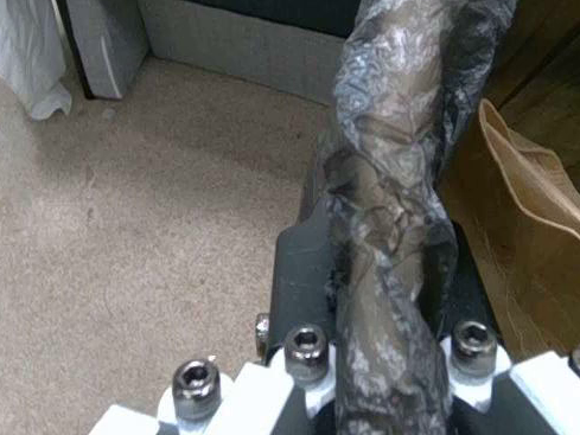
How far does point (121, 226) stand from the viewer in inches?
30.36

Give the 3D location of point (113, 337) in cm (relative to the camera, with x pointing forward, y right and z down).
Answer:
(68.5, -20.3, 10.3)

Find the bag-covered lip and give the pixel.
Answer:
[388,289]

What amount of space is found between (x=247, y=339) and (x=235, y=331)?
0.057 feet

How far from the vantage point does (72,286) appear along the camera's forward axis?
727mm

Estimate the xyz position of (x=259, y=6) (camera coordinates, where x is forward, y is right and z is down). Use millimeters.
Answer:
(644, -34, -180)

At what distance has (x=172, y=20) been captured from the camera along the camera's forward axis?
889mm

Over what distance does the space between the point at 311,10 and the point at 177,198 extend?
291 mm

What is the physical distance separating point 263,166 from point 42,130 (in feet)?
1.133

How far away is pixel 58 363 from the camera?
2.199ft

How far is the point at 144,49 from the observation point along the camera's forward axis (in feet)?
3.063

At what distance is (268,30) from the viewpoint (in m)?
0.829

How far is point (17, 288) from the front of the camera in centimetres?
73.0

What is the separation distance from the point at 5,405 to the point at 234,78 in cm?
47.4

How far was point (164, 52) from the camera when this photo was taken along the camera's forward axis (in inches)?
37.11
